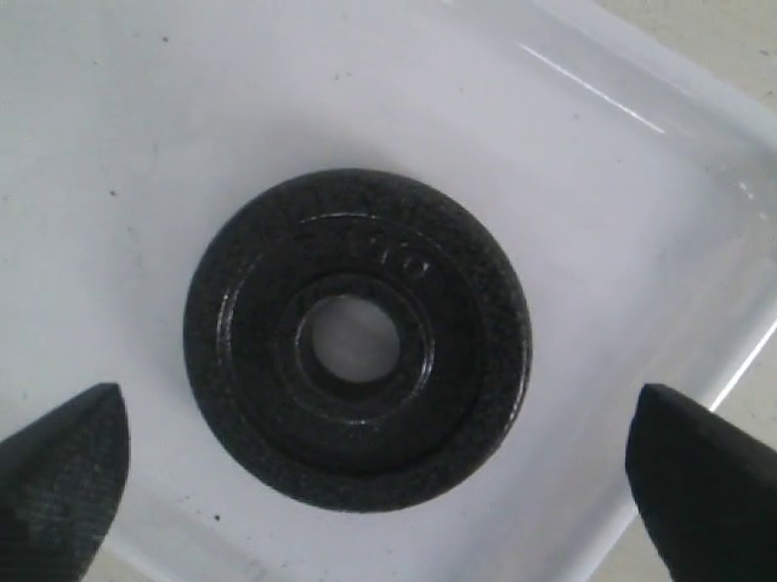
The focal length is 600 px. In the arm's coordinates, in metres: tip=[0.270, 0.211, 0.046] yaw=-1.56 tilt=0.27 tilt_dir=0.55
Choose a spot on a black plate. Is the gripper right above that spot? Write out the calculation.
Black plate: at (355, 341)
Going straight down, the gripper lands at: (402, 368)
Error right in the picture: about -0.014 m
Error up in the picture: about 0.003 m
Picture right, in the arm's axes = (cos(yaw), sin(yaw)) = (cos(-1.56), sin(-1.56)) = (0.011, -1.000)
Picture up, in the arm's axes = (-sin(yaw), cos(yaw)) = (1.000, 0.011)
Move = error right * picture right + error up * picture up = -0.014 * (0.011, -1.000) + 0.003 * (1.000, 0.011) = (0.003, 0.014) m
Goal = tip + move = (0.270, 0.211) + (0.003, 0.014) = (0.273, 0.225) m
Distance to move = sqrt(0.003^2 + 0.014^2) = 0.014 m
Lined up (within 0.02 m)? 0.014 < 0.02, so yes
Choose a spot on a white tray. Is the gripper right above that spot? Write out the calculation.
White tray: at (147, 135)
Going straight down, the gripper lands at: (402, 368)
Error right in the picture: about -0.077 m
Error up in the picture: about 0.061 m
Picture right, in the arm's axes = (cos(yaw), sin(yaw)) = (cos(-1.56), sin(-1.56)) = (0.011, -1.000)
Picture up, in the arm's axes = (-sin(yaw), cos(yaw)) = (1.000, 0.011)
Move = error right * picture right + error up * picture up = -0.077 * (0.011, -1.000) + 0.061 * (1.000, 0.011) = (0.060, 0.078) m
Goal = tip + move = (0.270, 0.211) + (0.060, 0.078) = (0.330, 0.289) m
Distance to move = sqrt(0.060^2 + 0.078^2) = 0.098 m
Lined up (within 0.02 m)? 0.098 >= 0.02, so no
